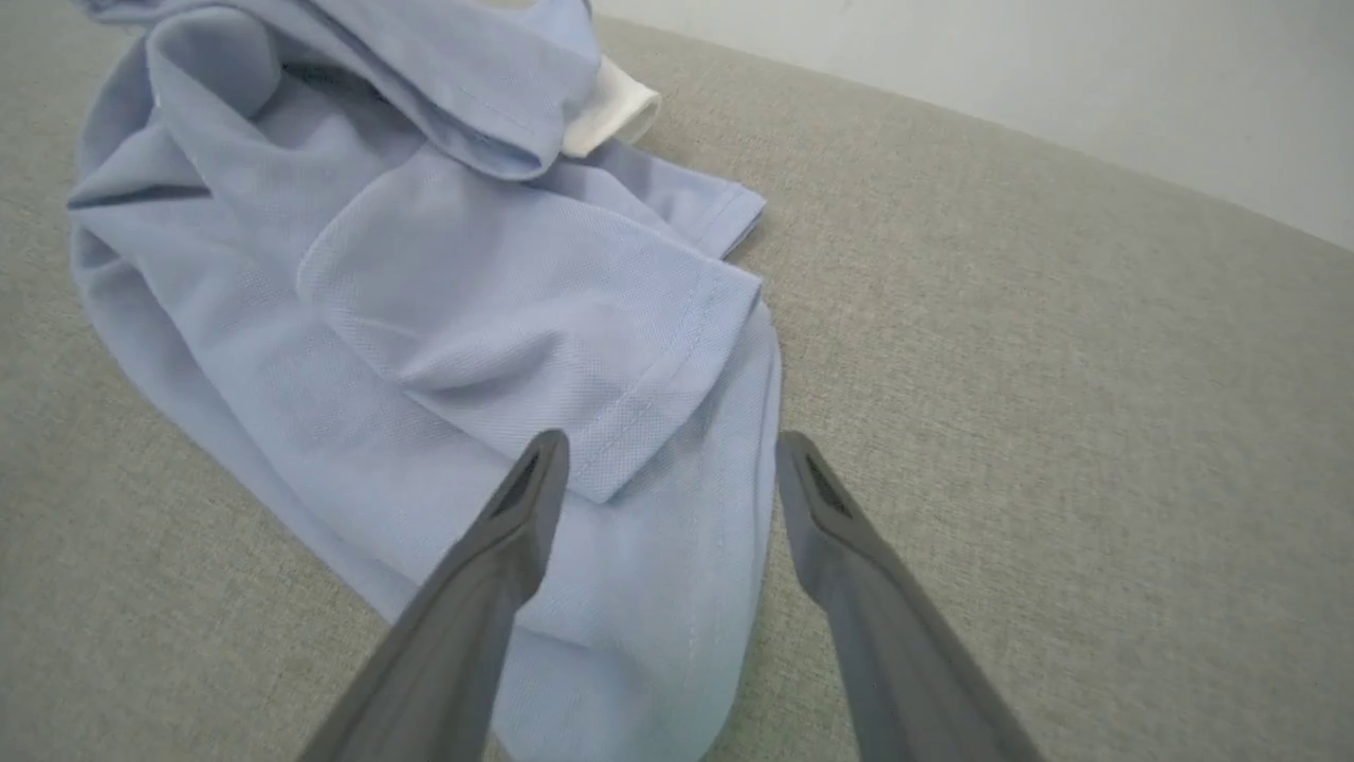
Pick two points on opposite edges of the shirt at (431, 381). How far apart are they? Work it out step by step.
True span ≈ 19.9 cm
Edge pixels: (132, 381), (780, 381)
Span in the image = 780 - 132 = 648 px
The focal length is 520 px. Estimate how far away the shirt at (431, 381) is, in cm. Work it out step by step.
Depth = focal length × true span / span in the image = 520 × 19.9 / 648 = 16.0 cm
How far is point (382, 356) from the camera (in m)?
0.139
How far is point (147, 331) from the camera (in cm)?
15.2
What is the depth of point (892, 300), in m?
0.207
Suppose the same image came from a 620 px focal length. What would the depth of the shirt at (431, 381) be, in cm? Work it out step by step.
Depth = focal length × true span / span in the image = 620 × 19.9 / 648 = 19.0 cm
